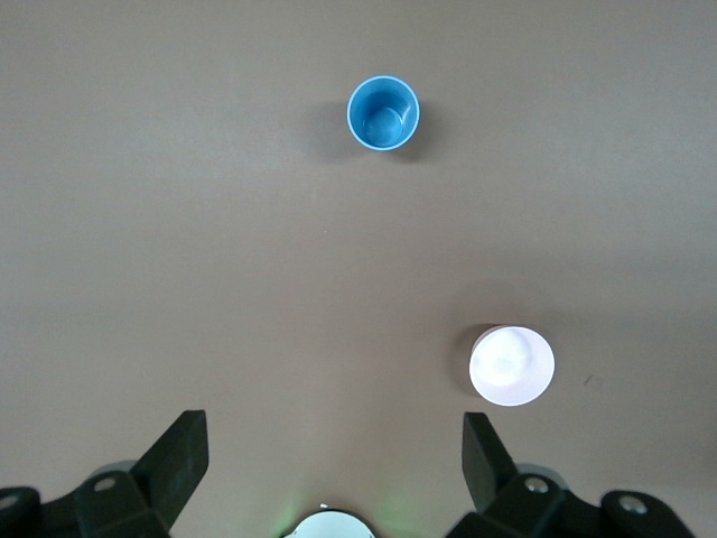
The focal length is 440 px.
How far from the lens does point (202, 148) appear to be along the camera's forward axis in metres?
0.61

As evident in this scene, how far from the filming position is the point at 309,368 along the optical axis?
26.08 inches

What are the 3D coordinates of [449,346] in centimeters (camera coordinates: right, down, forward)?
(13.1, 10.9, 64.8)

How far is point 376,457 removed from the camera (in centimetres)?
68.3

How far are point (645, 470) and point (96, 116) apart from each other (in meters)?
0.97

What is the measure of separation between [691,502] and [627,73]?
25.60 inches

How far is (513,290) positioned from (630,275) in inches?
6.54

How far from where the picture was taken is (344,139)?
1.979 feet

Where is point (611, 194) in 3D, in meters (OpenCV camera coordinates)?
(0.346, -0.110, 0.599)

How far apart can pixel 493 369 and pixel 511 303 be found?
101mm

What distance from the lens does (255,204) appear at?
0.62 m

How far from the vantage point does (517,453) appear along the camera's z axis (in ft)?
2.20

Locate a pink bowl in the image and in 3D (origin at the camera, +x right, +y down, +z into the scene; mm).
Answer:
(512, 364), at (221, 133, 636)

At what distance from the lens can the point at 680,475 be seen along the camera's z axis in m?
0.67

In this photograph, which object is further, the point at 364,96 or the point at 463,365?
the point at 463,365

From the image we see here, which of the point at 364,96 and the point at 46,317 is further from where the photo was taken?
the point at 46,317

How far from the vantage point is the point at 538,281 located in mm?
625
